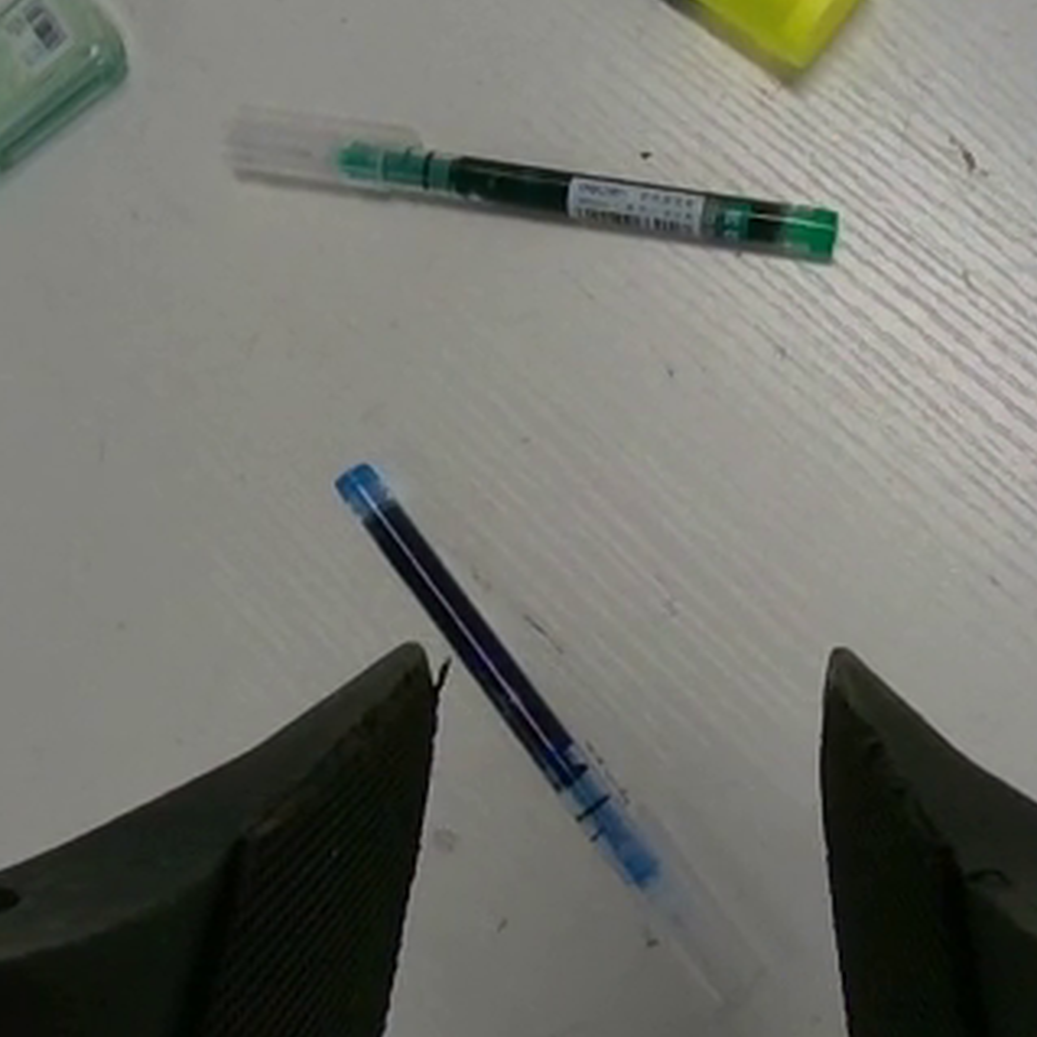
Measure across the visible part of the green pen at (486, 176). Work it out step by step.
True size ~ 14.4 cm
Endpoints: (228, 138), (836, 229)
Size in the image = sqrt((836 - 228)**2 + (229 - 138)**2) = 615 px
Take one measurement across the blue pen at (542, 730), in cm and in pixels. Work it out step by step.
True size ~ 14.4 cm
Endpoints: (342, 475), (743, 987)
Size in the image = sqrt((743 - 342)**2 + (987 - 475)**2) = 650 px
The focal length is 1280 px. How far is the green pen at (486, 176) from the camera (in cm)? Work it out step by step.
Distance = focal length * true size / size in the image = 1280 * 14.4 / 615 = 30.0 cm
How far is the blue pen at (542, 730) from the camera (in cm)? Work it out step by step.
Distance = focal length * true size / size in the image = 1280 * 14.4 / 650 = 28.4 cm
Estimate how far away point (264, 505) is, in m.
0.294
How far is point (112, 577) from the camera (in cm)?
29.9
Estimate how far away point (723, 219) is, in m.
0.273
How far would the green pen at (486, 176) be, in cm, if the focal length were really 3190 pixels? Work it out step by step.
Distance = focal length * true size / size in the image = 3190 * 14.4 / 615 = 74.7 cm
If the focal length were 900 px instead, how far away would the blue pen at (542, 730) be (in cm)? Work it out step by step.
Distance = focal length * true size / size in the image = 900 * 14.4 / 650 = 19.9 cm
